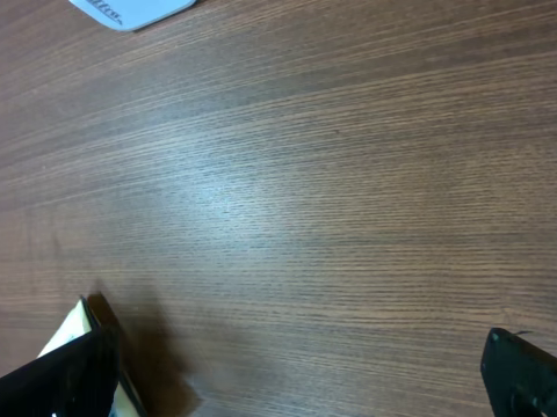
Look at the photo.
true distance the surface at <516, 257> to the surface at <275, 378>	7 in.
true distance the surface at <202, 363> to the surface at <58, 292>	7 in.
true distance the surface at <498, 28> to the surface at <514, 364>	8 in.
nearer the camera, the surface at <498, 129> or the surface at <202, 363>	The surface at <498, 129>.
